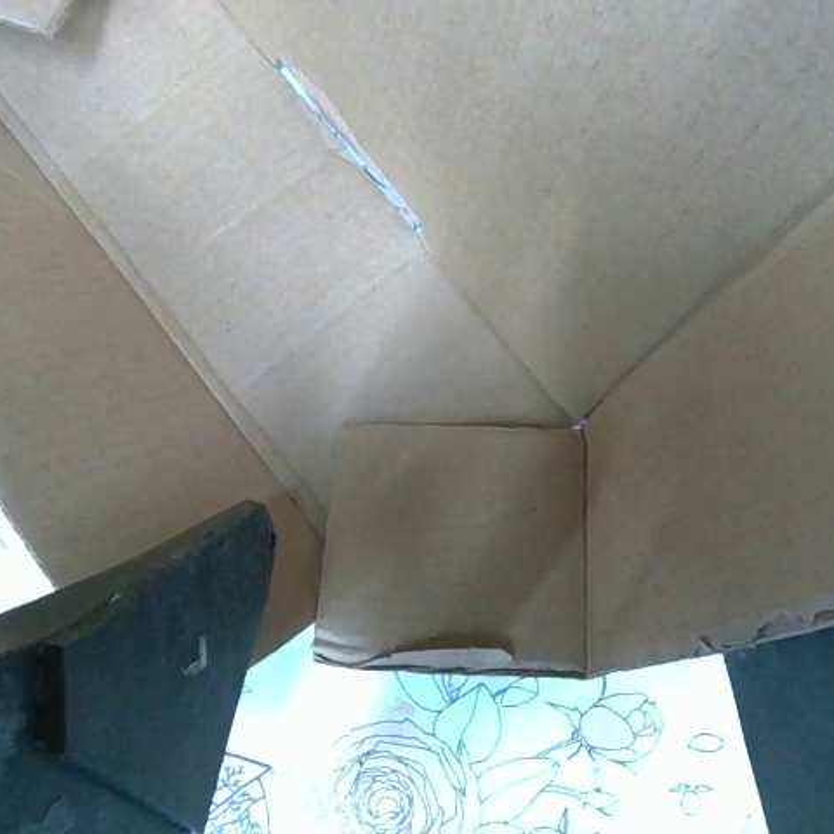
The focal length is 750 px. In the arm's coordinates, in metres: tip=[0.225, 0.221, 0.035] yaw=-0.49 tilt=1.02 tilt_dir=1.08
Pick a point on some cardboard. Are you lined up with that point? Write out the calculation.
Cardboard: at (44, 186)
Where the gripper would land if lowered vertically: (484, 518)
Offset right in the picture ≈ -0.102 m
Offset up in the picture ≈ 0.077 m
Picture right, in the arm's axes = (cos(yaw), sin(yaw)) = (cos(-0.49), sin(-0.49)) = (0.882, -0.471)
Picture up, in the arm's axes = (-sin(yaw), cos(yaw)) = (0.471, 0.882)
Move = offset right × picture right + offset up × picture up = -0.102 × (0.882, -0.471) + 0.077 × (0.471, 0.882) = (-0.054, 0.116) m
Goal = tip + move = (0.225, 0.221) + (-0.054, 0.116) = (0.171, 0.337) m
Length of the move = √((-0.054)² + 0.116²) = 0.128 m
Lined up (within 0.02 m)? 0.128 ≥ 0.02, so no
